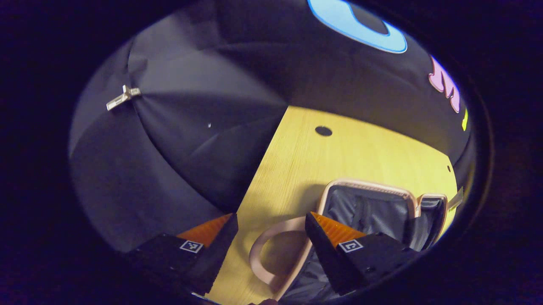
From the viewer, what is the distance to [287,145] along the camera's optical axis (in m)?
0.337

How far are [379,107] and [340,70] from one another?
192 mm

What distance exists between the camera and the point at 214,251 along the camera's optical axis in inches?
2.84

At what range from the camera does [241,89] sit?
33.0cm

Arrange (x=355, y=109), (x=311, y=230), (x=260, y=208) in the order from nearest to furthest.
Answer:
(x=311, y=230) → (x=260, y=208) → (x=355, y=109)

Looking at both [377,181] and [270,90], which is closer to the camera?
[377,181]

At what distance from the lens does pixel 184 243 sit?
0.204 feet

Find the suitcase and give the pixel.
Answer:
[373,212]

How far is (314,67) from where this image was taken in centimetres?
26.4

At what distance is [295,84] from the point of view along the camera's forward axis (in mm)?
336

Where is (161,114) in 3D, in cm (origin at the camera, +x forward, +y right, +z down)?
(21.3, -23.9, -9.9)

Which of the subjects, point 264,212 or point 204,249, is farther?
point 264,212

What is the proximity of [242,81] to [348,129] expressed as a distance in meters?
0.351

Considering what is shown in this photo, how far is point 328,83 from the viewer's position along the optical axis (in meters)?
0.296

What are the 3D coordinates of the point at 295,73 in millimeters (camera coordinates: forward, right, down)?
(296, 67, -245)

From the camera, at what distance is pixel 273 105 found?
0.411 metres

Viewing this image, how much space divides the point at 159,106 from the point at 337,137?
462 mm

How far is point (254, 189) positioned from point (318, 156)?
17.1cm
